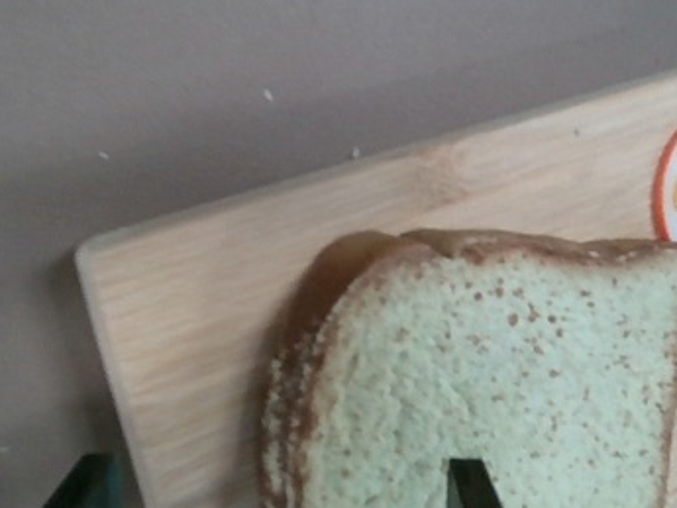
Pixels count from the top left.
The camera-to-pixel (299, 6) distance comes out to 20.2 centimetres.
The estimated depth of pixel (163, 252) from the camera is 18.4 centimetres.
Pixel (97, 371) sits 19.0 centimetres from the camera.
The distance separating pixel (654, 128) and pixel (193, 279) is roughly 16.4 centimetres.
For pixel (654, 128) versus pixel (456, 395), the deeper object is pixel (654, 128).
